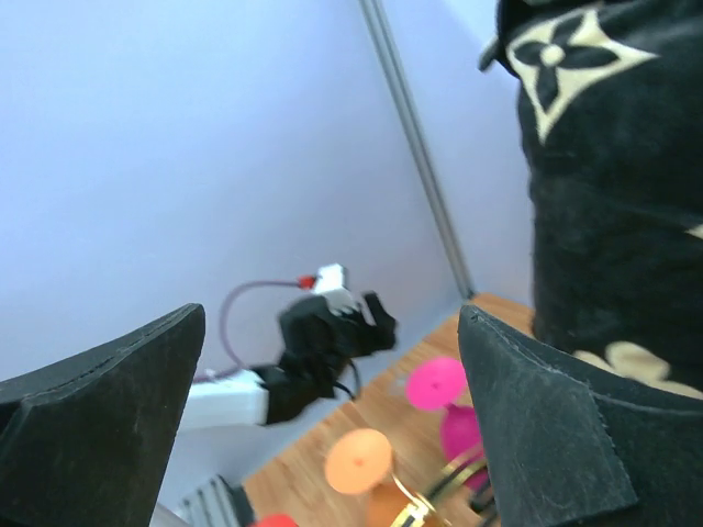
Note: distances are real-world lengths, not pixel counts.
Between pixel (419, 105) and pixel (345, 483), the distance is 74.6 cm.
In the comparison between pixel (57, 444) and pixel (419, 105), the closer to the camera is pixel (57, 444).
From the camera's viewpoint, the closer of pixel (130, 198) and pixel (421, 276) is pixel (130, 198).
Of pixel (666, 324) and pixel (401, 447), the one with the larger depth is pixel (401, 447).
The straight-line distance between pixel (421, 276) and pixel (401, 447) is 41.7 cm.
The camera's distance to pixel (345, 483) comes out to 43.5 cm.
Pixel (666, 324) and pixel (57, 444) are 43.9 cm apart.
